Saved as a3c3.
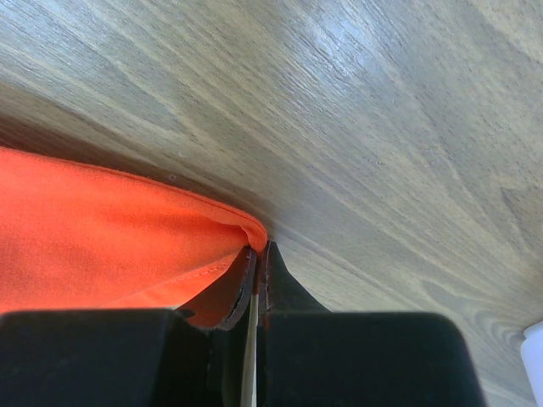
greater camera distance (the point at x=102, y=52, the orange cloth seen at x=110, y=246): the orange cloth seen at x=110, y=246
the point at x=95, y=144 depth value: 117 mm
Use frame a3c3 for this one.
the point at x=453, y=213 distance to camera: 151 mm
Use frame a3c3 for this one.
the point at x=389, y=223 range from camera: 152 mm
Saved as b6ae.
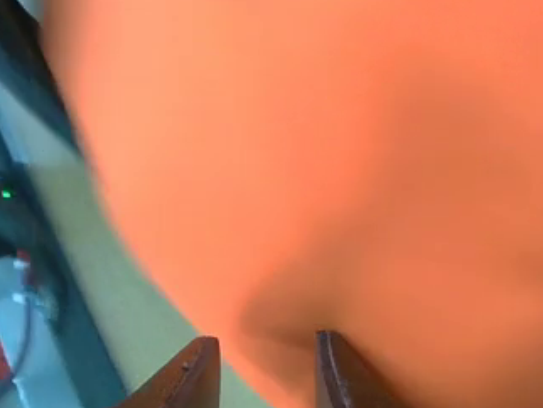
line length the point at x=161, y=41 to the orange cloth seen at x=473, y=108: 87 mm
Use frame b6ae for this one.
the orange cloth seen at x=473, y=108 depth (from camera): 110 mm
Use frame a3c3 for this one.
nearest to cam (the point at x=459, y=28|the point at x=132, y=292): the point at x=459, y=28
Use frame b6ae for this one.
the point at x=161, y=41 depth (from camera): 168 mm
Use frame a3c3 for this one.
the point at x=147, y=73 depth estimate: 103 mm
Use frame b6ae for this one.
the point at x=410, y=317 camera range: 131 mm
